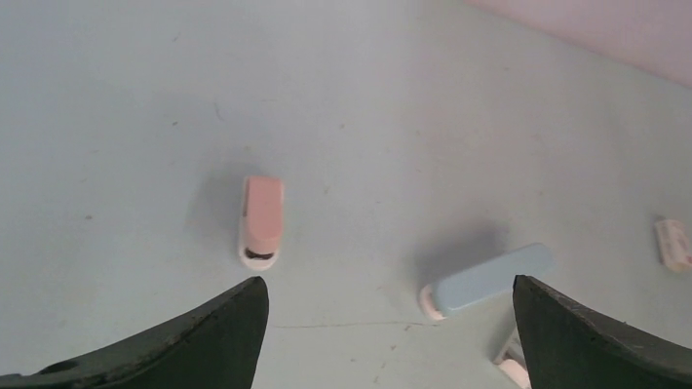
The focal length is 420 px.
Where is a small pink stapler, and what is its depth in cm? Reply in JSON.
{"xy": [262, 219], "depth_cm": 27.0}
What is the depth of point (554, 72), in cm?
52.6
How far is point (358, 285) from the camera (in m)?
0.322
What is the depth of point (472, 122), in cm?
43.6
